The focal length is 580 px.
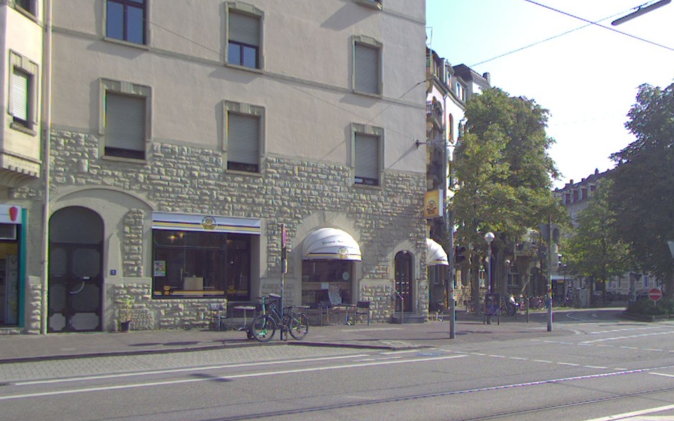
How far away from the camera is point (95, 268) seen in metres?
17.8

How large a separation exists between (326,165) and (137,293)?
8.02 m

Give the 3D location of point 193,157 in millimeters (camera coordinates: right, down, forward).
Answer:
(-4649, -1628, 19482)

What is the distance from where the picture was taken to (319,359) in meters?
12.1

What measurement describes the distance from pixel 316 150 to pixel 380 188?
2.99 metres

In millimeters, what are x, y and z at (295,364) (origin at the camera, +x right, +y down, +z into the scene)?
(-807, 2895, 11217)

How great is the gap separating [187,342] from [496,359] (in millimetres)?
7676

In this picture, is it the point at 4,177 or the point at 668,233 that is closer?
the point at 4,177

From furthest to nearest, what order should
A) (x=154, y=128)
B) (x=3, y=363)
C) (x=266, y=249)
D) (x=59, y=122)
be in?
(x=266, y=249) → (x=154, y=128) → (x=59, y=122) → (x=3, y=363)

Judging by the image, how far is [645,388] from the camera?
7703mm

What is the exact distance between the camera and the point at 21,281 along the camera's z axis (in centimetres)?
1657

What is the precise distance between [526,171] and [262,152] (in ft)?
77.4

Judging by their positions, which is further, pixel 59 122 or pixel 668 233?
pixel 668 233

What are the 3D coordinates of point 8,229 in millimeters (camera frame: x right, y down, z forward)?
(-9052, 527, 16610)

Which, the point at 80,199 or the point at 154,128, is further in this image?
the point at 154,128

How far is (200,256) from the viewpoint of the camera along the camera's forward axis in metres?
26.4

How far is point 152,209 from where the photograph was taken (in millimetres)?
18616

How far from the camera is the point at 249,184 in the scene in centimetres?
2035

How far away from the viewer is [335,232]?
20851mm

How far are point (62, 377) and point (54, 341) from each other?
434 centimetres

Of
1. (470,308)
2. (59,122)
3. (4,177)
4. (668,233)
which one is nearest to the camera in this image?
(4,177)

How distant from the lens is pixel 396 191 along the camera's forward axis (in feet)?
76.8

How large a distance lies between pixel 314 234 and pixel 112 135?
7112mm
